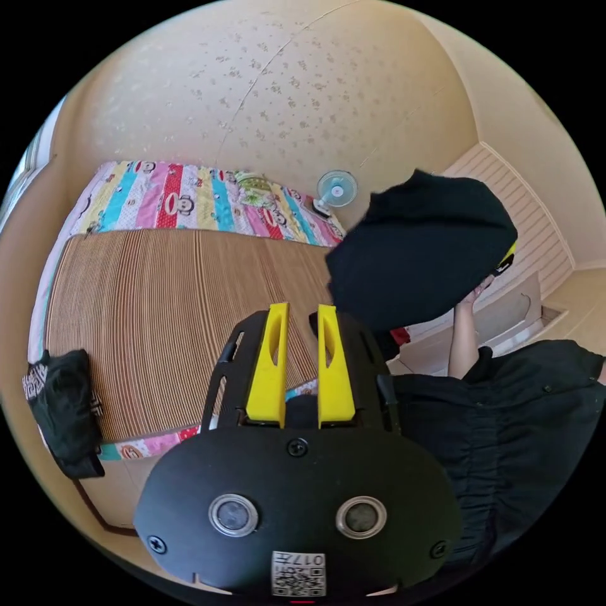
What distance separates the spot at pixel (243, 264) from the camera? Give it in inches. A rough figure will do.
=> Around 33 in.
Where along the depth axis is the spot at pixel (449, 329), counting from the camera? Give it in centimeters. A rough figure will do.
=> Around 182 cm.
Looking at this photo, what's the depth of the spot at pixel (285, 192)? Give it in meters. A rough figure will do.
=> Around 1.51 m.
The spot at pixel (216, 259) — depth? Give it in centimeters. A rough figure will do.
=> Around 76 cm.
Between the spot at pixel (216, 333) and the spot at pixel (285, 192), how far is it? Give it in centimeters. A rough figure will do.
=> Around 152 cm.
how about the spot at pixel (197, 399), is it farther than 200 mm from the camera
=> Yes.
